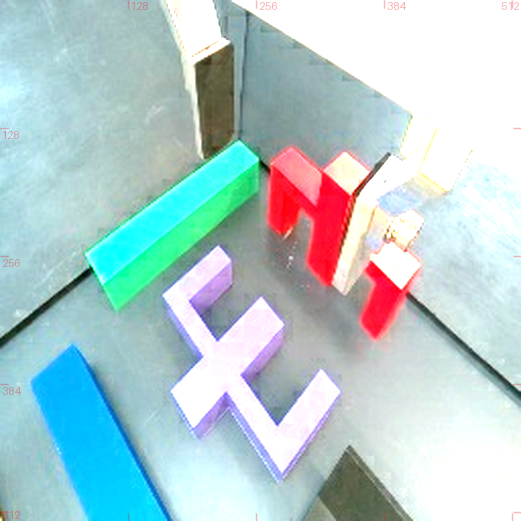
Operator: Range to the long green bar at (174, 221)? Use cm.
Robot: 33.0 cm.
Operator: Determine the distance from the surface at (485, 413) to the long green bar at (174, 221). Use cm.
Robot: 32.1 cm.
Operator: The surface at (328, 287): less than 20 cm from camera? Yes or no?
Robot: No.
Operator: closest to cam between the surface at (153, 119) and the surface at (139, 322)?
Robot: The surface at (139, 322).
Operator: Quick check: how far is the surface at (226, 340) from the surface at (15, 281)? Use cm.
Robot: 20.9 cm.
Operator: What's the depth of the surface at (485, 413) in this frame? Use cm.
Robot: 28.0 cm.
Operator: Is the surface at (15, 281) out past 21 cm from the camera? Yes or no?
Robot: Yes.
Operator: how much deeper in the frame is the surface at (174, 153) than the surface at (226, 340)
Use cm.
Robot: 10.9 cm.
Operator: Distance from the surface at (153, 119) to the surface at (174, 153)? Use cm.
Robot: 3.7 cm.
